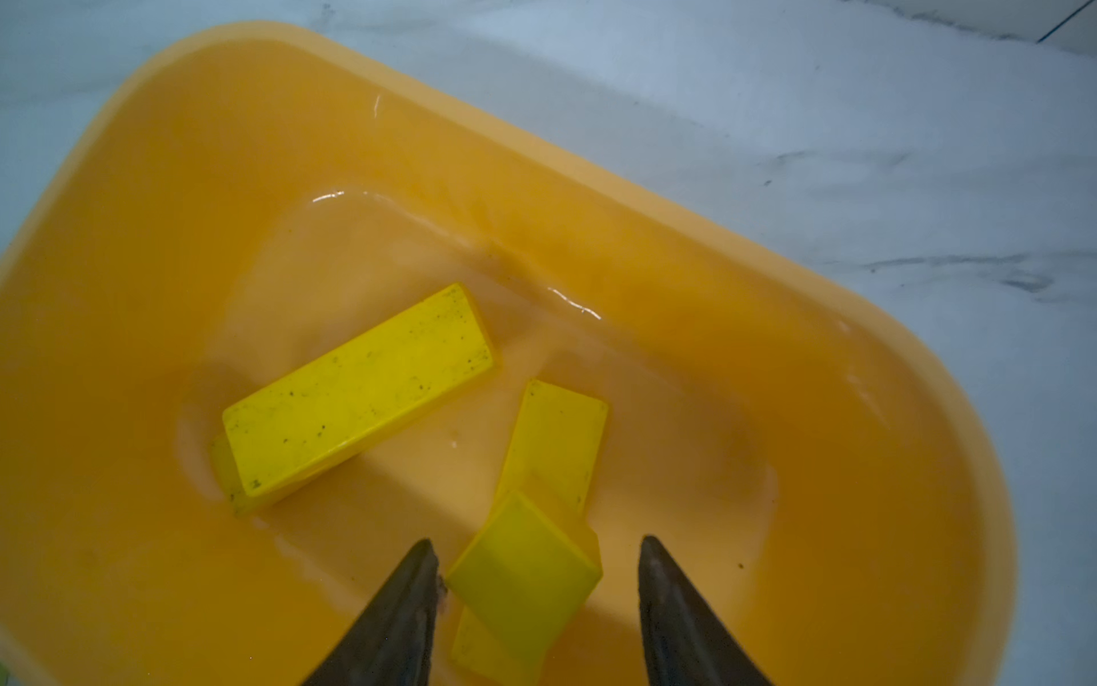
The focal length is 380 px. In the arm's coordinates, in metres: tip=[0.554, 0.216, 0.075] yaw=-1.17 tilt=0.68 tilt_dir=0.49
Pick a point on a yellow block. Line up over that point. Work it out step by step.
Yellow block: pixel (310, 420)
Going straight down, the gripper lands at: (537, 551)
Gap right in the picture: about -0.076 m
Gap up in the picture: about 0.031 m
Picture right, in the arm's axes = (cos(yaw), sin(yaw)) = (cos(-1.17), sin(-1.17)) = (0.390, -0.921)
Picture up, in the arm's axes = (-sin(yaw), cos(yaw)) = (0.921, 0.390)
Move = gap right * picture right + gap up * picture up = -0.076 * (0.390, -0.921) + 0.031 * (0.921, 0.390) = (-0.001, 0.082) m
Target = tip + move = (0.554, 0.216) + (-0.001, 0.082) = (0.553, 0.298) m
Length of the move = sqrt((-0.001)^2 + 0.082^2) = 0.082 m
Lined up before moving (within 0.02 m)? 0.082 >= 0.02, so no
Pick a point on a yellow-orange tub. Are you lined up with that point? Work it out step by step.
Yellow-orange tub: pixel (276, 191)
Going straight down, the gripper lands at: (537, 551)
Gap right in the picture: about -0.108 m
Gap up in the picture: about 0.115 m
Picture right, in the arm's axes = (cos(yaw), sin(yaw)) = (cos(-1.17), sin(-1.17)) = (0.390, -0.921)
Picture up, in the arm's axes = (-sin(yaw), cos(yaw)) = (0.921, 0.390)
Move = gap right * picture right + gap up * picture up = -0.108 * (0.390, -0.921) + 0.115 * (0.921, 0.390) = (0.064, 0.144) m
Target = tip + move = (0.554, 0.216) + (0.064, 0.144) = (0.618, 0.360) m
Length of the move = sqrt(0.064^2 + 0.144^2) = 0.158 m
Lined up (within 0.02 m)? 0.158 >= 0.02, so no
